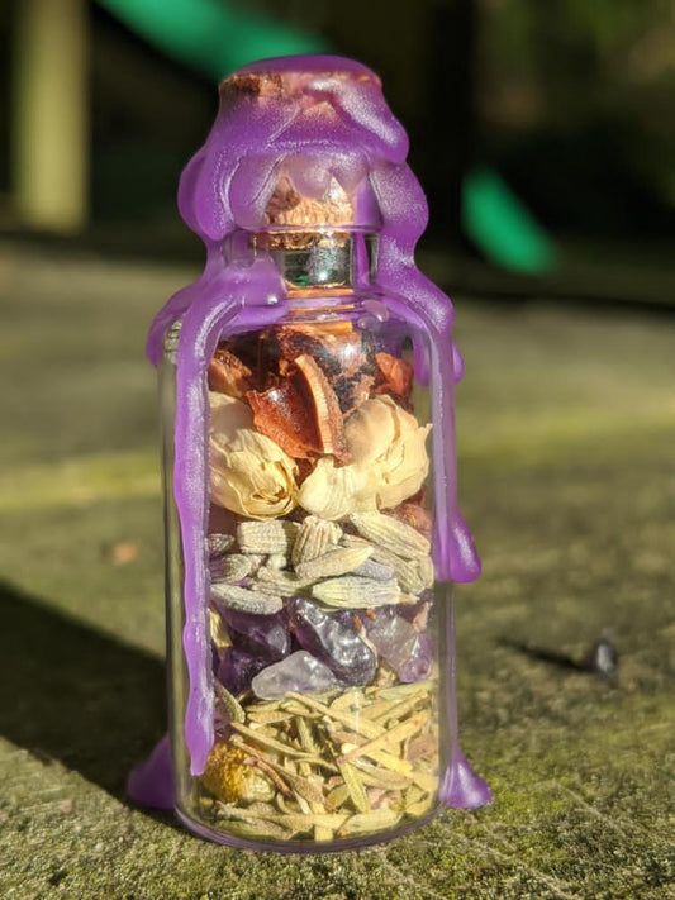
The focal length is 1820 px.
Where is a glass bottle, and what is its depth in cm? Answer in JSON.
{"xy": [312, 481], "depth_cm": 14.1}
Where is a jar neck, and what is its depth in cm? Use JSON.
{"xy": [313, 256], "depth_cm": 14.4}
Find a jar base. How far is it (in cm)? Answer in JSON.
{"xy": [298, 843], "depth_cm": 14.2}
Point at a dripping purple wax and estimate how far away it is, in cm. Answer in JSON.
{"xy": [255, 294], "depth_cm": 14.2}
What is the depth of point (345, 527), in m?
0.143
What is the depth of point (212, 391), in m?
0.144
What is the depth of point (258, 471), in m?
0.141
